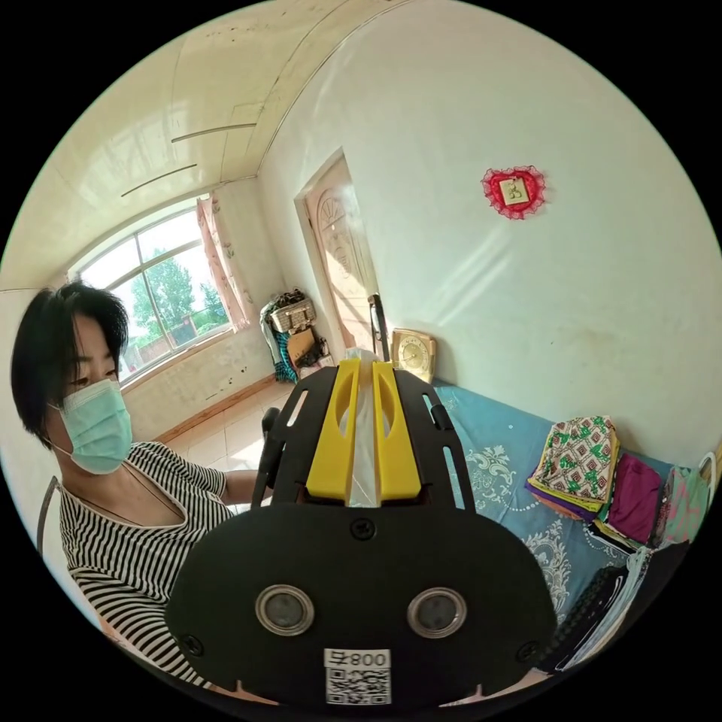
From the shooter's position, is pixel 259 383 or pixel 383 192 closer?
pixel 383 192

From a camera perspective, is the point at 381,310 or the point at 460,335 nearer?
the point at 460,335

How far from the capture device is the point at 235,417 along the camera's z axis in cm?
265.6

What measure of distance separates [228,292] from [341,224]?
1940 mm

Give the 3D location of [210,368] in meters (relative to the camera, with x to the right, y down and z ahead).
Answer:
(-2.295, 0.041, 2.682)

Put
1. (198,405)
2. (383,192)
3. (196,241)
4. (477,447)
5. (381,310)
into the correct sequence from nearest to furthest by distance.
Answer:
(477,447) < (383,192) < (381,310) < (196,241) < (198,405)

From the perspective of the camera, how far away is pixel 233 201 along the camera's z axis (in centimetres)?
213.1

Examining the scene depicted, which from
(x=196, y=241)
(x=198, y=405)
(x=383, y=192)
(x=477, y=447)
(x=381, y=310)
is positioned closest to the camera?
(x=477, y=447)

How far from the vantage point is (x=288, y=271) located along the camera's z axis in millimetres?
2722

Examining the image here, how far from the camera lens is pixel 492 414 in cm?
103.9

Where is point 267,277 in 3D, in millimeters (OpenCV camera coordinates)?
(-1439, -1329, 2811)

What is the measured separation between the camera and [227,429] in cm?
244.7

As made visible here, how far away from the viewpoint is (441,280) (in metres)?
1.09

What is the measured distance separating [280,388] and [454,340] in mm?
2613

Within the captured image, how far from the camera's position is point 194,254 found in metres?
2.21

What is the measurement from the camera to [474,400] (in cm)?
117.2

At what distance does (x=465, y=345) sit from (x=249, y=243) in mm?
3130

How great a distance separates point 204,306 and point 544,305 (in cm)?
368.7

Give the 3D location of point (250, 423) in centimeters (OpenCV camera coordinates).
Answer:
(-148.0, 75.5, 246.0)

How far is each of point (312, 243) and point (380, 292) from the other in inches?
46.96

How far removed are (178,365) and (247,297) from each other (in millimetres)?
1450

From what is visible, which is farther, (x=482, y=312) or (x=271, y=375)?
(x=271, y=375)

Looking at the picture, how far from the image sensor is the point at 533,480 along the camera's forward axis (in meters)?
0.58
